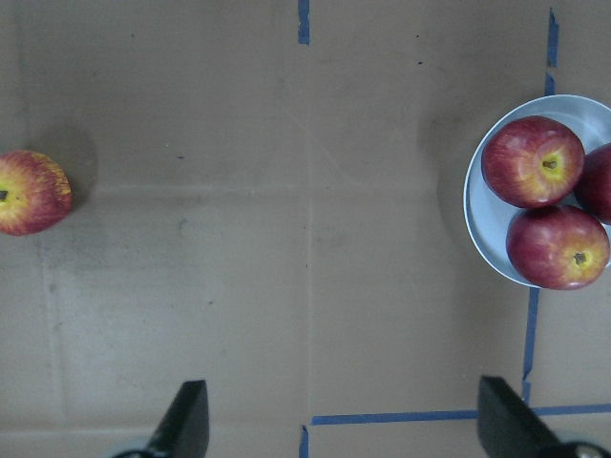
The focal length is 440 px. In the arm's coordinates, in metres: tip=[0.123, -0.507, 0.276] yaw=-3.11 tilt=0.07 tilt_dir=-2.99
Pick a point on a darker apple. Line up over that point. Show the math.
Darker apple: at (557, 243)
Where the gripper would land: (302, 263)
Error right in the picture: about 0.215 m
Error up in the picture: about 0.020 m
Picture right, in the arm's axes = (cos(yaw), sin(yaw)) = (cos(-3.11), sin(-3.11)) = (-1.000, -0.032)
Picture up, in the arm's axes = (-sin(yaw), cos(yaw)) = (0.032, -1.000)
Move = error right * picture right + error up * picture up = 0.215 * (-1.000, -0.032) + 0.020 * (0.032, -1.000) = (-0.214, -0.027) m
Goal = tip + move = (0.123, -0.507) + (-0.214, -0.027) = (-0.091, -0.534) m
Distance to move = sqrt((-0.214)^2 + (-0.027)^2) = 0.216 m
Lined up already (within 0.02 m)? 0.216 >= 0.02, so no
